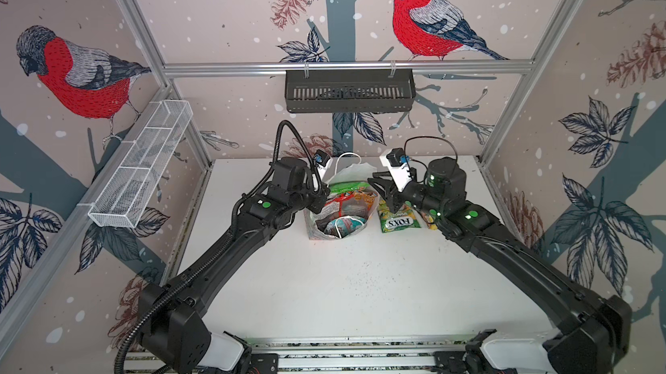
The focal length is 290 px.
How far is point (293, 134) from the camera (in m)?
0.65
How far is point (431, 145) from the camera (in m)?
1.23
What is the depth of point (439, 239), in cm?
98.9
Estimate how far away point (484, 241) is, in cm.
51.3
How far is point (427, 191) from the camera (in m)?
0.59
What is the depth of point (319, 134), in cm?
118.8
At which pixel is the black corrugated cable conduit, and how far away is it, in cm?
(271, 168), 60.0 cm
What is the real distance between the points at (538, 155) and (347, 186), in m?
0.63
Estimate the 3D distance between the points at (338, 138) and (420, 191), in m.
0.63
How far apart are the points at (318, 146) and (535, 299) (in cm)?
92.2
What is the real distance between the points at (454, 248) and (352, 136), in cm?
56.8
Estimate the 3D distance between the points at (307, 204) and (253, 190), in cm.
13.3
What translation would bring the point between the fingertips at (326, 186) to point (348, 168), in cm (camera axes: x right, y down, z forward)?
6.1, -4.8, 1.9
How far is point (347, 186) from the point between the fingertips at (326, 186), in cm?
8.2
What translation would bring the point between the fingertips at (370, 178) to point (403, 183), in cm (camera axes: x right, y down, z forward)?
6.0, 1.4, -8.7
